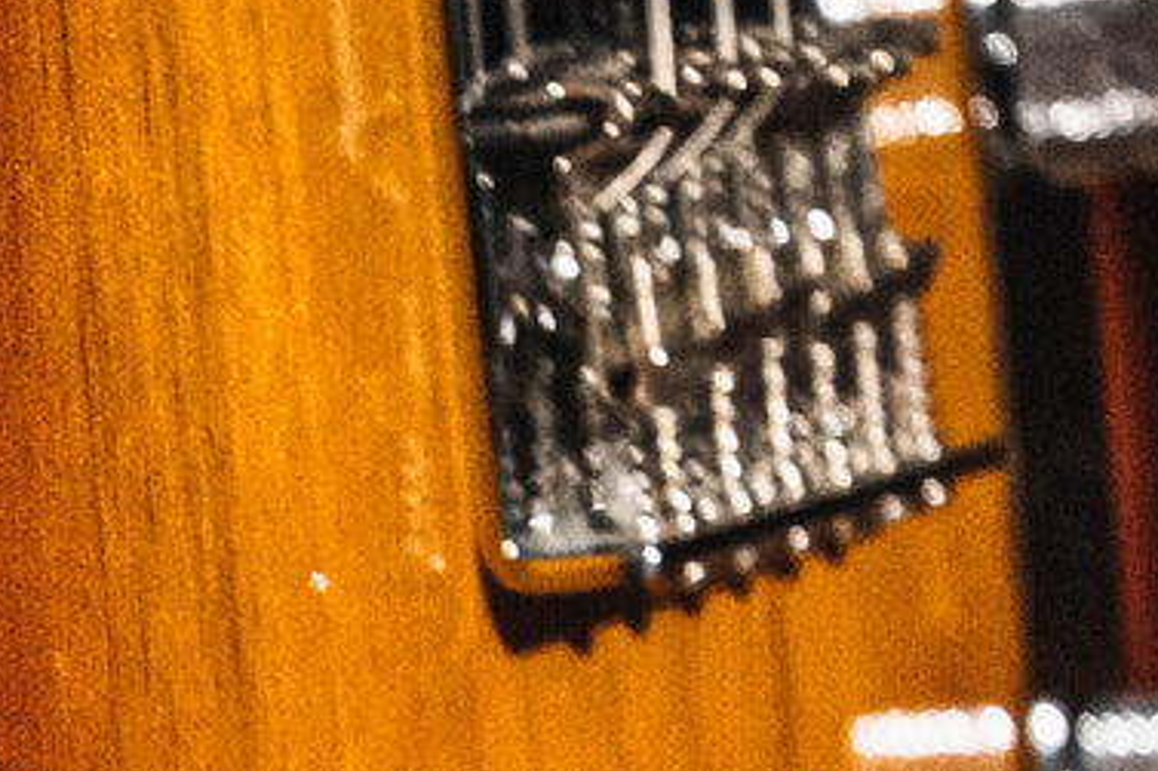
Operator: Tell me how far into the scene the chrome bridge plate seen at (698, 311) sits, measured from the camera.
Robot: Approx. 41.2 cm
